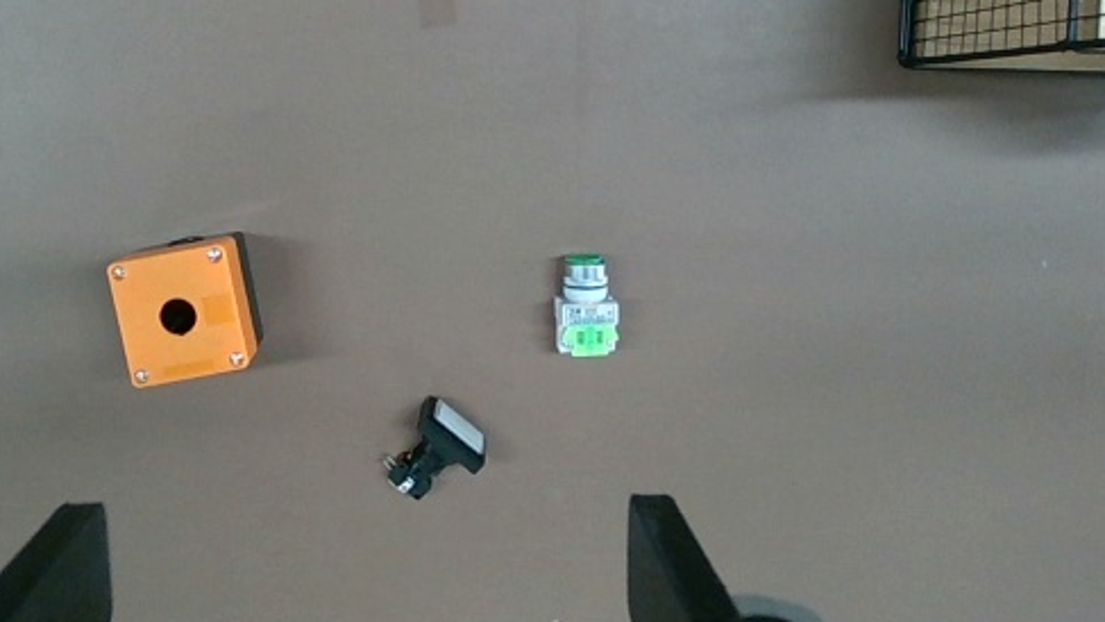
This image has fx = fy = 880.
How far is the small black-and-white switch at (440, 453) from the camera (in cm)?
60.8
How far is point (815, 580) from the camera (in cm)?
61.7
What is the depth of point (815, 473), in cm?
61.0
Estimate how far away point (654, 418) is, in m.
0.602
